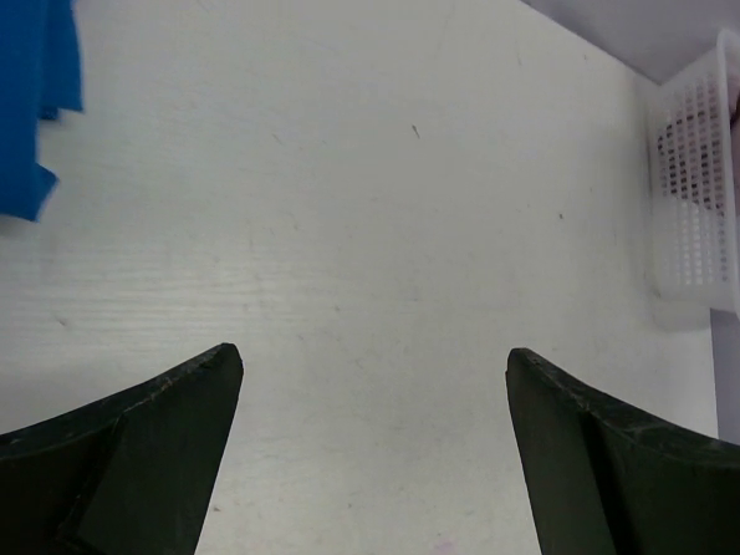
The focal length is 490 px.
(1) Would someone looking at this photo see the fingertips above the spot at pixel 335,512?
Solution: Yes.
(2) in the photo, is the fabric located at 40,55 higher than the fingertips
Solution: Yes.
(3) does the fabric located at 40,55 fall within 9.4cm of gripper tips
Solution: No.
